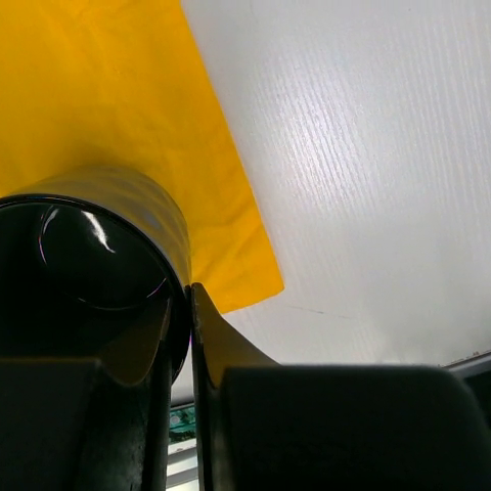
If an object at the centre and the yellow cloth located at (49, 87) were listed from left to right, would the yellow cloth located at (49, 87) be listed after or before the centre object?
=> Before
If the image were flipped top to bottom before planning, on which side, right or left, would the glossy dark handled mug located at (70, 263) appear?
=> Left
